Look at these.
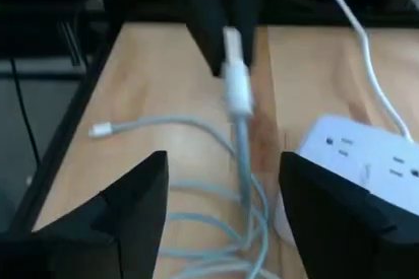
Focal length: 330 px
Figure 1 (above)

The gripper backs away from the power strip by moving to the left.
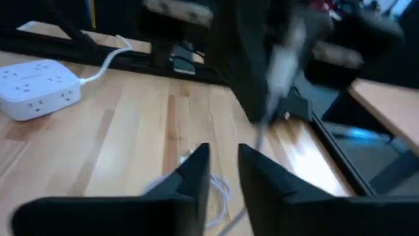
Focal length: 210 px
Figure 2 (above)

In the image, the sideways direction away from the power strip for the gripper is right.
